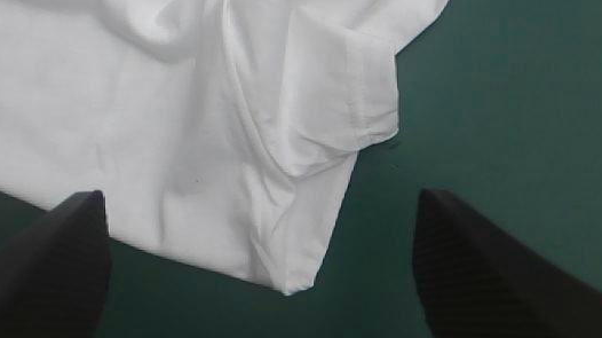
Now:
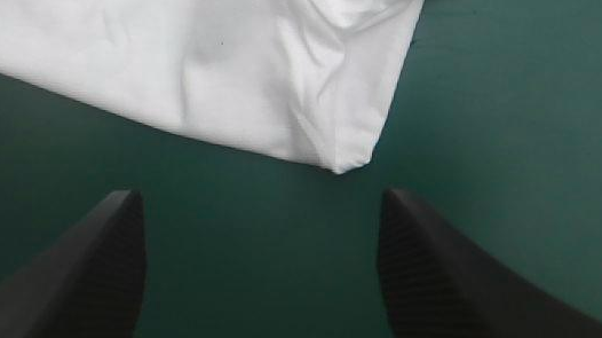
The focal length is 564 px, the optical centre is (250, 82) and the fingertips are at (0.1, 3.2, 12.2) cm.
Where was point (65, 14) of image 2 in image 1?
[64, 144]
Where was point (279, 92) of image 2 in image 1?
[242, 224]
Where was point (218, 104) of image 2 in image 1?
[190, 231]
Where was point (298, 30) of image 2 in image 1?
[259, 175]
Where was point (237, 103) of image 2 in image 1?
[206, 231]
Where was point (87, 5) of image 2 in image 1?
[84, 138]
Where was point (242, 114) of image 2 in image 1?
[210, 239]
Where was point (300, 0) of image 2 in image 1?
[261, 154]
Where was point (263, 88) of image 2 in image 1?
[229, 220]
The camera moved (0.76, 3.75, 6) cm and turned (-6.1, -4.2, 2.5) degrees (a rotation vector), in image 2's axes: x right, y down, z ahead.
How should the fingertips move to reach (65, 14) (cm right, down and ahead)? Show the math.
Same point in image 1: (64, 144)
Lens distortion: small
Without the rotation = (64, 144) rotated by (6.1, 4.2, -2.5) degrees = (111, 90)
Disparity in y = 90 - 14 = 76 px
Pixels from centre = 90 - 82 = 8 px
Depth = (focal length × move down - pixels from centre × move ahead) / disparity = (564 × 3.75 - 8 × 6) / 76 = (2115 - 48) / 76 = 2067 / 76 = 27.2 cm
Right of the camera = (x - centre x) × depth / focal length = (65 - 250) × 27.2 / 564 = -8.9 cm
Down from the camera = (y - centre y) × depth / focal length = (14 - 82) × 27.2 / 564 = -3.3 cm
From the fingertips = (right, down, depth) - fingertips = (-8.9, -3.3, 27.2) - (0.1, 3.2, 12.2) = (-9.0, -6.5, 15.0) cm
Would the fingertips close on that exact spot? no
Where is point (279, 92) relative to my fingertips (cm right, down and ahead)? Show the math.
Same point in image 1: (242, 224)
Lens distortion: small
Without the rotation = (242, 224) rotated by (6.1, 4.2, -2.5) degrees = (288, 161)
Disparity in y = 161 - 92 = 69 px
Pixels from centre = 161 - 82 = 79 px
Depth = (focal length × move down - pixels from centre × move ahead) / disparity = (564 × 3.75 - 79 × 6) / 69 = (2115 - 474) / 69 = 1641 / 69 = 23.8 cm
Right of the camera = (x - centre x) × depth / focal length = (279 - 250) × 23.8 / 564 = 1.2 cm
Down from the camera = (y - centre y) × depth / focal length = (92 - 82) × 23.8 / 564 = 0.4 cm
From the fingertips = (right, down, depth) - fingertips = (1.2, 0.4, 23.8) - (0.1, 3.2, 12.2) = (1.1, -2.8, 11.6) cm
Would the fingertips close on that exact spot? no
